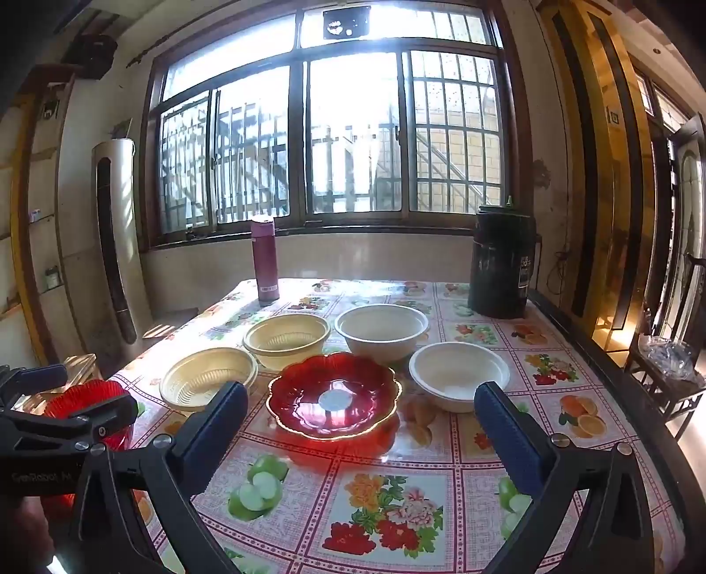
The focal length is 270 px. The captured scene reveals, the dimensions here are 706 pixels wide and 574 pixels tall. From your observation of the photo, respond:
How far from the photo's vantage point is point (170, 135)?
144.2cm

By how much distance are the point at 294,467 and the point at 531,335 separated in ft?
1.650

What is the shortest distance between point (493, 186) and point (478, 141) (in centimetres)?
30.6

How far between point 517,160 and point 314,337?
1.430m

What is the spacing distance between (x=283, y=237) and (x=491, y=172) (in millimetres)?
1325

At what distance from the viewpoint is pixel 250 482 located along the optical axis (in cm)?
20.9

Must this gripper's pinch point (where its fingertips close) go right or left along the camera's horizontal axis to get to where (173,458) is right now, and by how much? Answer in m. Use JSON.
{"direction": "left", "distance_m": 0.056}

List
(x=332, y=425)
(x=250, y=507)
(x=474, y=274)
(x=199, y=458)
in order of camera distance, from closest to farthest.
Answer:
1. (x=199, y=458)
2. (x=250, y=507)
3. (x=332, y=425)
4. (x=474, y=274)

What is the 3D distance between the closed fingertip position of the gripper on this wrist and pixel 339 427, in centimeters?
19.2

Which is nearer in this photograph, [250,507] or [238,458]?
[250,507]

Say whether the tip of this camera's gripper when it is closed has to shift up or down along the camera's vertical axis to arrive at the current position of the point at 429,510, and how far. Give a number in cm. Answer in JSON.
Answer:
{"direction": "down", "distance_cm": 14.5}

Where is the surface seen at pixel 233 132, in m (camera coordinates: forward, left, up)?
(1.422, 0.859, 1.162)

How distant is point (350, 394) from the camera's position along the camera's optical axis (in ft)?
1.142

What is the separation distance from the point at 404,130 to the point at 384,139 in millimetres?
135

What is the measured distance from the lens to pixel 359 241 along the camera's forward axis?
1.409 m

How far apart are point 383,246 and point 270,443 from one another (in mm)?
1245

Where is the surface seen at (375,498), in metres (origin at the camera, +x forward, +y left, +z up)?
(0.201, -0.014, -0.177)

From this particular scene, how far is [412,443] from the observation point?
0.875 ft

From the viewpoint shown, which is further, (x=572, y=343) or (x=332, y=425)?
(x=572, y=343)

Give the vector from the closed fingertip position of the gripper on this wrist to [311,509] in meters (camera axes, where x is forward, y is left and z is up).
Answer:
(0.058, 0.044, -0.145)

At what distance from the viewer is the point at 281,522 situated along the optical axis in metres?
0.170

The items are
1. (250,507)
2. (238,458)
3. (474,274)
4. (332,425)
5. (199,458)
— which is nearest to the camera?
(199,458)

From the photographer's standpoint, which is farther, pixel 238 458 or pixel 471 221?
pixel 471 221

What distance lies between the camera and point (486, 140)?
1331mm

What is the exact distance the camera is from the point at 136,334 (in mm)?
1497

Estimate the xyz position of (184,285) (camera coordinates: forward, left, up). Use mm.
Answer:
(1663, 1269, 137)

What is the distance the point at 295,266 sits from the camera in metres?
1.513
